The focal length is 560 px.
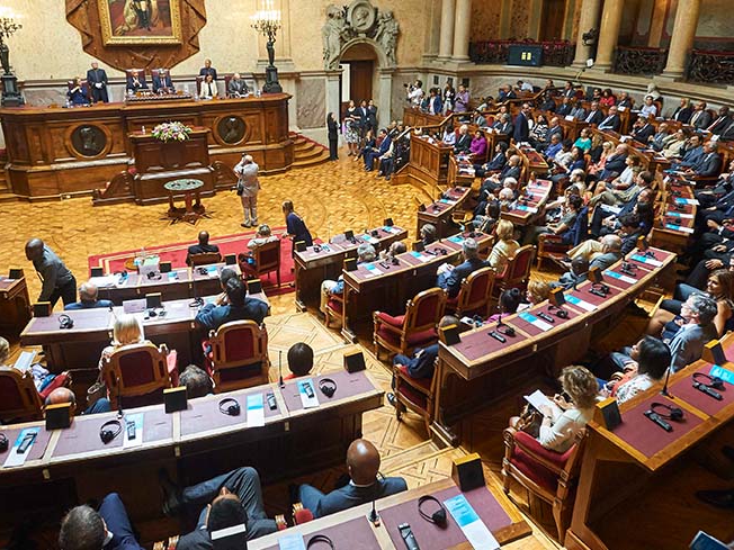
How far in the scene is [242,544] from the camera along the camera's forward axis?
2.58m

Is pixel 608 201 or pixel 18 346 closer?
pixel 18 346

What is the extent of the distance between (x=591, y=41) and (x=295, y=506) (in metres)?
16.6

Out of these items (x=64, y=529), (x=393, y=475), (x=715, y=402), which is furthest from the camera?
(x=393, y=475)

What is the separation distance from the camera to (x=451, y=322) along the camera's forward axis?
4481mm

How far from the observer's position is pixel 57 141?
445 inches

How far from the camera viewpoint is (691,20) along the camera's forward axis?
13171 millimetres

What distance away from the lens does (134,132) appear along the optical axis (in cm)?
1167

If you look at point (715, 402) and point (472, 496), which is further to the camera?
point (715, 402)

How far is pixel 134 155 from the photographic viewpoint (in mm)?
11147

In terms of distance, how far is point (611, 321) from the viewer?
19.8ft

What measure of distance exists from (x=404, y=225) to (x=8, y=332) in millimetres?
6205

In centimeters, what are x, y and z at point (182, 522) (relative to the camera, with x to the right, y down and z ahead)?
(-109, 147, 332)

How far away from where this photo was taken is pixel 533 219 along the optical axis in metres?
7.90

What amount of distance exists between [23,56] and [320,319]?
1090cm

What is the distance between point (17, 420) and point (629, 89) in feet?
49.3

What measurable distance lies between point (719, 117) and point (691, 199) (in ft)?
15.4

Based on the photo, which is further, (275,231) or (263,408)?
(275,231)

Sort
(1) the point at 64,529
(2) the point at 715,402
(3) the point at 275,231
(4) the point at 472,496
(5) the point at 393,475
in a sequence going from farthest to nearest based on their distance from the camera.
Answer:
(3) the point at 275,231, (5) the point at 393,475, (2) the point at 715,402, (4) the point at 472,496, (1) the point at 64,529

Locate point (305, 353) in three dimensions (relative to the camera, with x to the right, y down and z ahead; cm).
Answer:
(-45, 57, 407)

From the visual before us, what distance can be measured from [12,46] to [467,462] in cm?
1416

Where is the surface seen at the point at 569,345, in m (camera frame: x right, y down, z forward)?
(1.85, 0.65, 5.16)

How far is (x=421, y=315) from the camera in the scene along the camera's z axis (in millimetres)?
5413
